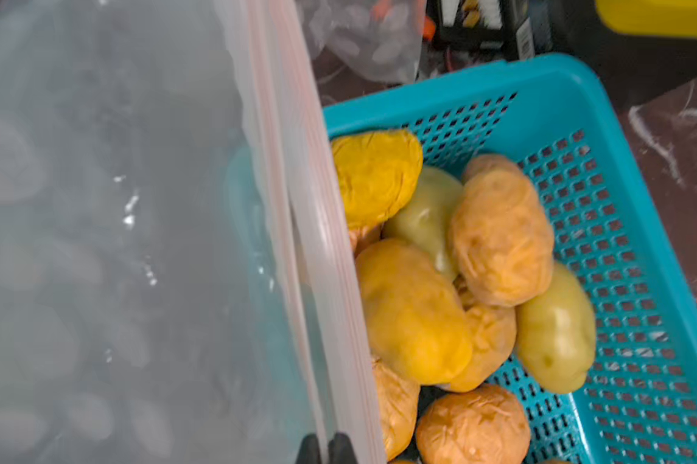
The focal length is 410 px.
The true length of the potato at <554, 320>, not its pixel size, is nine centimetres.
